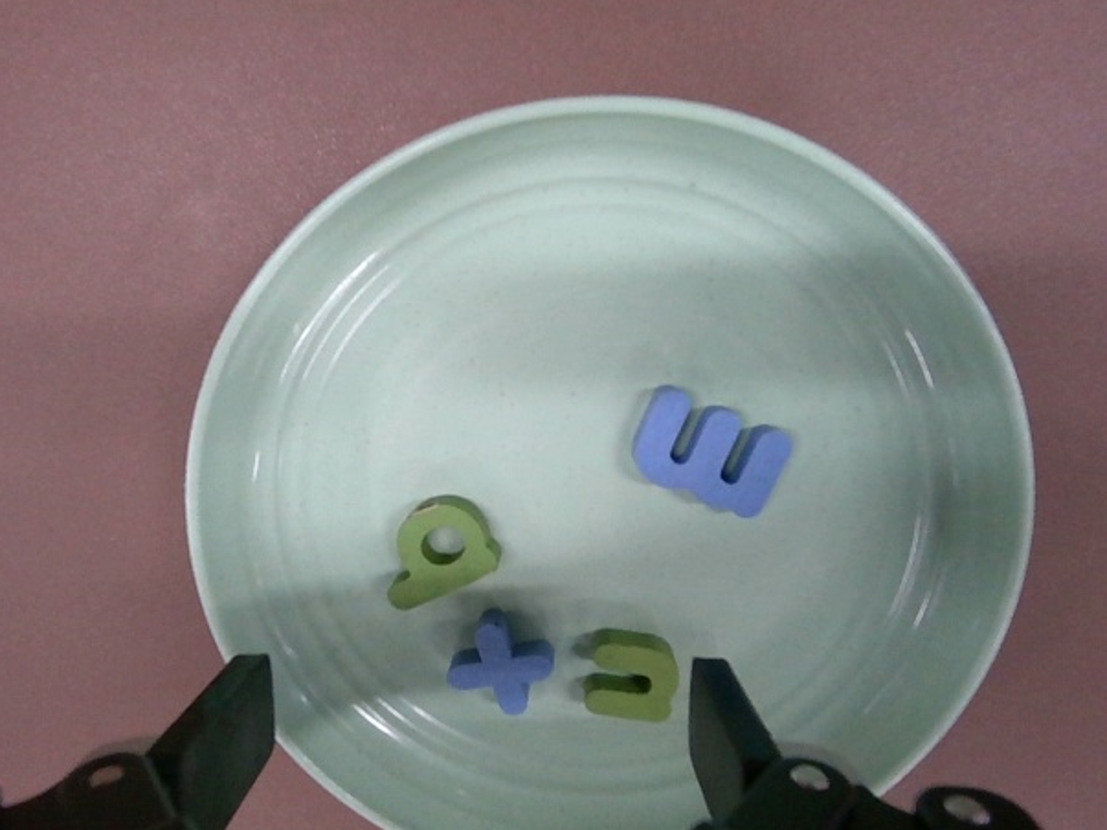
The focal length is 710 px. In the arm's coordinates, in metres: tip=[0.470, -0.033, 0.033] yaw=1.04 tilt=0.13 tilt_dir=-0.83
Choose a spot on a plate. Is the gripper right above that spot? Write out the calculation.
Plate: at (469, 327)
Spot straight below the gripper: (491, 635)
Offset right in the image ≈ -0.004 m
Offset up in the image ≈ 0.082 m
Image right, in the arm's axes = (cos(yaw), sin(yaw)) = (cos(1.04), sin(1.04)) = (0.506, 0.862)
Image up, in the arm's axes = (-sin(yaw), cos(yaw)) = (-0.862, 0.506)
Move = offset right * image right + offset up * image up = -0.004 * (0.506, 0.862) + 0.082 * (-0.862, 0.506) = (-0.073, 0.038) m
New position = tip + move = (0.470, -0.033) + (-0.073, 0.038) = (0.397, 0.005) m
Length of the move = sqrt((-0.073)^2 + 0.038^2) = 0.082 m
Lined up (within 0.02 m)? 0.082 >= 0.02, so no
